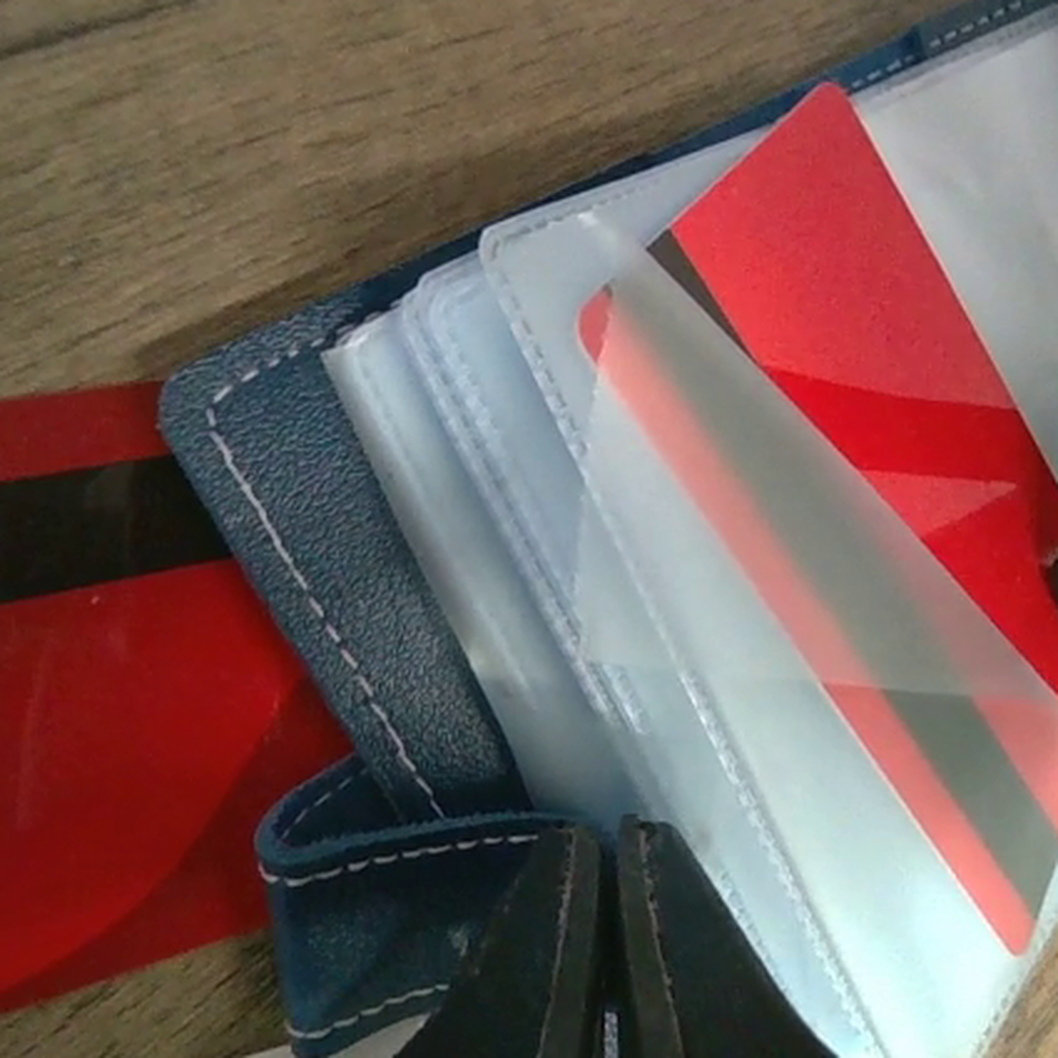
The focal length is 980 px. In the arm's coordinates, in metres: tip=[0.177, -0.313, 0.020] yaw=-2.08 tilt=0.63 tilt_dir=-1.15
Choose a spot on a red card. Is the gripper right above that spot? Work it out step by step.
Red card: at (58, 713)
Going straight down, the gripper lands at: (608, 884)
Offset right in the image ≈ -0.049 m
Offset up in the image ≈ 0.018 m
Image right, in the arm's axes = (cos(yaw), sin(yaw)) = (cos(-2.08), sin(-2.08)) = (-0.487, -0.873)
Image up, in the arm's axes = (-sin(yaw), cos(yaw)) = (0.873, -0.487)
Move = offset right × image right + offset up × image up = -0.049 × (-0.487, -0.873) + 0.018 × (0.873, -0.487) = (0.040, 0.034) m
Goal = tip + move = (0.177, -0.313) + (0.040, 0.034) = (0.217, -0.279) m
Distance to move = √(0.040² + 0.034²) = 0.052 m
Lined up (within 0.02 m)? 0.052 ≥ 0.02, so no
